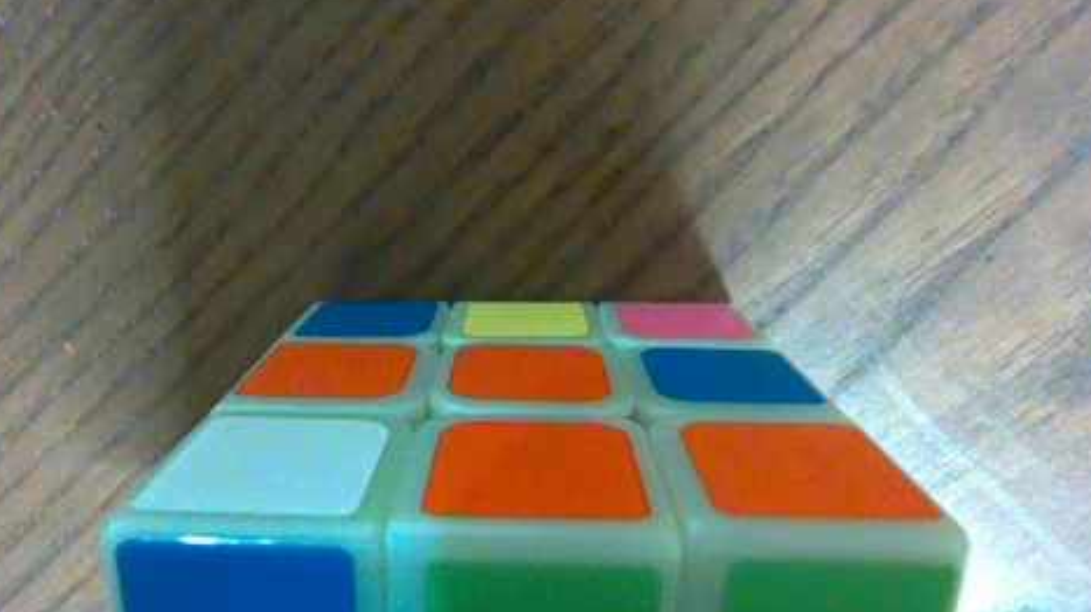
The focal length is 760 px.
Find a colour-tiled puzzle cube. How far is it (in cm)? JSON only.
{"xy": [524, 578], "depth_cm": 4.9}
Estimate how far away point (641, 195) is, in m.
0.096
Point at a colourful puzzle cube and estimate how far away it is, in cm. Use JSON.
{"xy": [531, 526], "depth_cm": 5.0}
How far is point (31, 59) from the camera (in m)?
0.093
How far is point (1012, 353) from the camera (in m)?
0.100
